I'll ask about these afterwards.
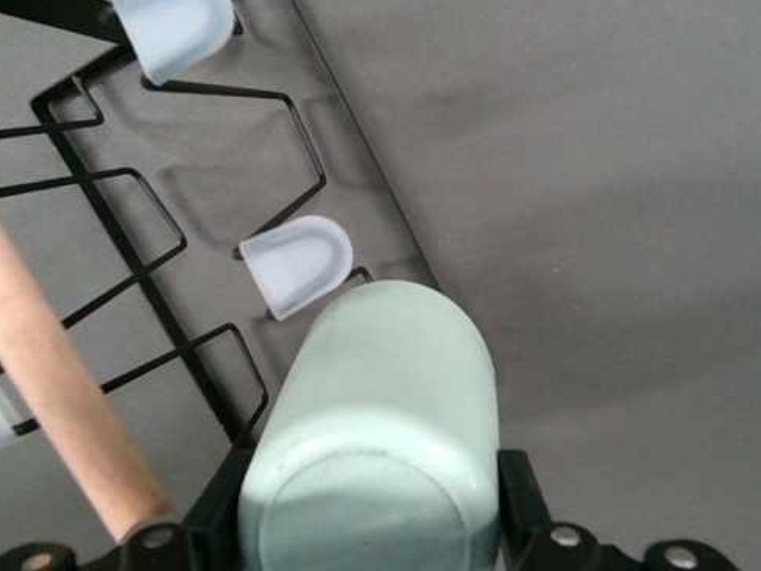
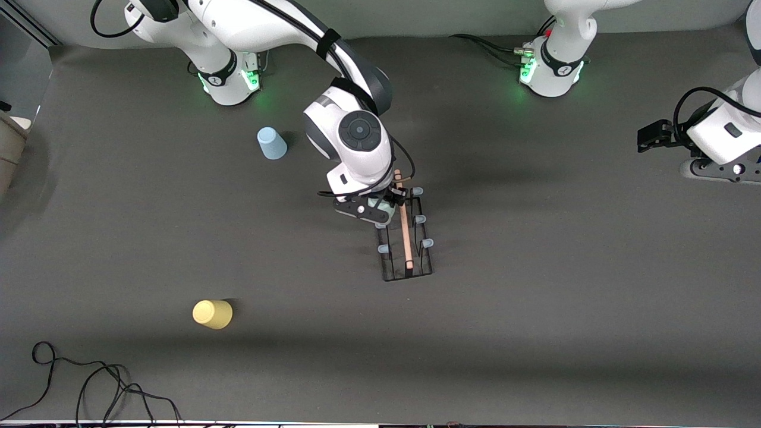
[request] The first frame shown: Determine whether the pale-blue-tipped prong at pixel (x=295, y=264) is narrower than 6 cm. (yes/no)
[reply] Yes
